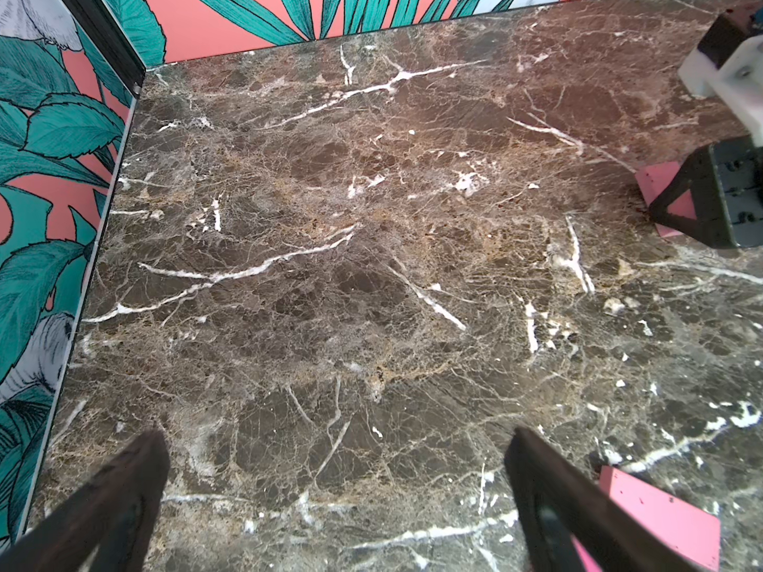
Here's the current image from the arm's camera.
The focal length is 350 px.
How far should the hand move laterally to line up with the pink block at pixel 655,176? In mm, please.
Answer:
Right 292 mm.
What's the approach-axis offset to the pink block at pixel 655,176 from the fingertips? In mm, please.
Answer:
251 mm.
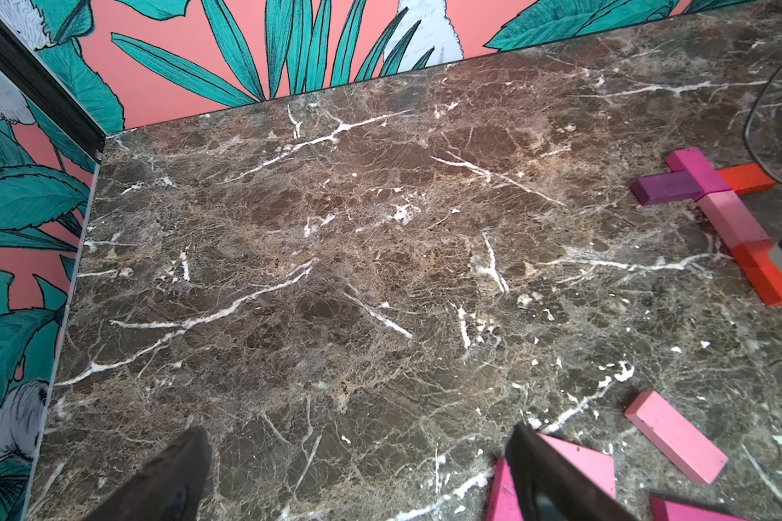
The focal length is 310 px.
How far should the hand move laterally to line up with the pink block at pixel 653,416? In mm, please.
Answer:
Right 248 mm.
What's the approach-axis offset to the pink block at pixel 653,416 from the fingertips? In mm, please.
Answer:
115 mm.
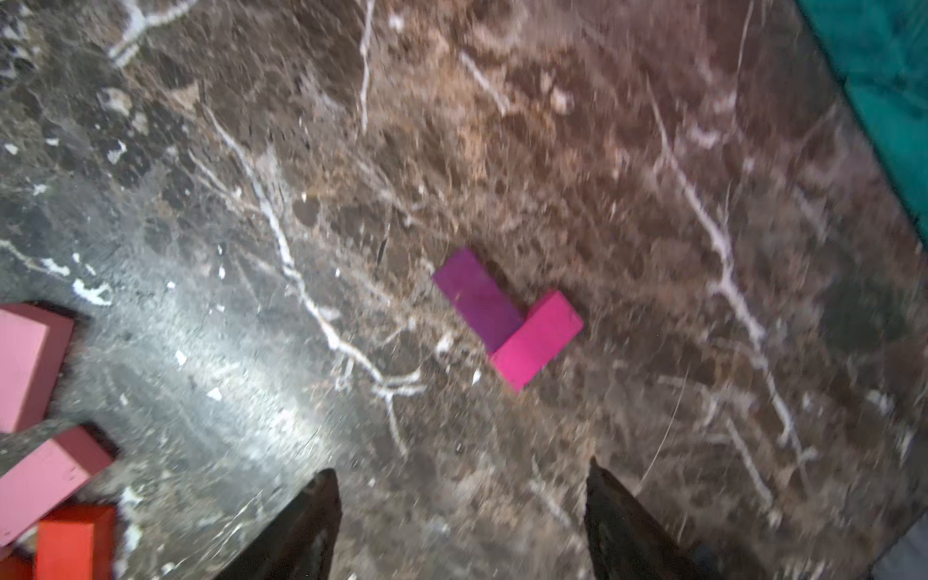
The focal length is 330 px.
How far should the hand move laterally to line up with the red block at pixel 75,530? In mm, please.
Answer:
Left 222 mm.
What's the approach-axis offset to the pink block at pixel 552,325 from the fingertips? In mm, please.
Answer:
118 mm.
